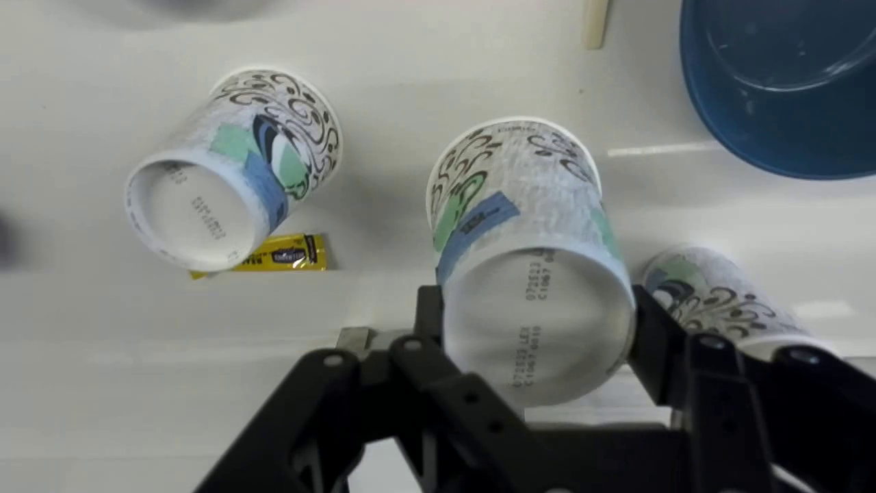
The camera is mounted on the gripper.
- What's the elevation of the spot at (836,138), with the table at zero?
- approx. 4.4 cm
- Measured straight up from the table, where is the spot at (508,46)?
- approx. 0.0 cm
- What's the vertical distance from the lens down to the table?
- approx. 30.7 cm
